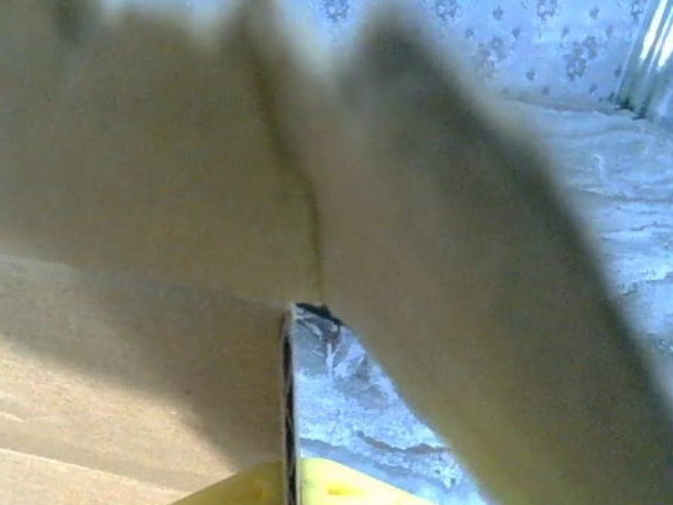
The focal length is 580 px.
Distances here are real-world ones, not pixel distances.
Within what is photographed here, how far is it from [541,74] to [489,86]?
0.063 metres

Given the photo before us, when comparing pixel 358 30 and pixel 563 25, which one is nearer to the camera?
pixel 358 30

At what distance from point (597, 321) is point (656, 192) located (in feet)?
0.670

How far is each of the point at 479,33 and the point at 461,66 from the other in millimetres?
37

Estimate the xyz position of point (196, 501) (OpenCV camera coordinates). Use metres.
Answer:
(-0.019, 0.034, 0.076)

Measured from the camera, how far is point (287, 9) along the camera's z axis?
559mm

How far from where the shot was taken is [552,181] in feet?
1.549

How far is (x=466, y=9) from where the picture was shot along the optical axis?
61.4 cm

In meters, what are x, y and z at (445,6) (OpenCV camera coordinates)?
(0.109, -0.250, 0.606)

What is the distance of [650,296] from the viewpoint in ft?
1.144

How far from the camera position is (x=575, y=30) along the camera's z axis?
663 mm

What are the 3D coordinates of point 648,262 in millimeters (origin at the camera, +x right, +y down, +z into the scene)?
(197, 7, 380)

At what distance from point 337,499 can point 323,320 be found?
8.96 inches

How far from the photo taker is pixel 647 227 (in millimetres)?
420

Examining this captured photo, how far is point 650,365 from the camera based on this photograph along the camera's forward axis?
0.298 meters

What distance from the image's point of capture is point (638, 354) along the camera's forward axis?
12.05 inches

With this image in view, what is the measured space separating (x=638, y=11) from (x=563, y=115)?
0.576ft

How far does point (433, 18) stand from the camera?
0.609 m

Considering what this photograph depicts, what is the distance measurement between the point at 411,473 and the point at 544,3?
0.568m

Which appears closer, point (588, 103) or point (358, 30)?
point (358, 30)
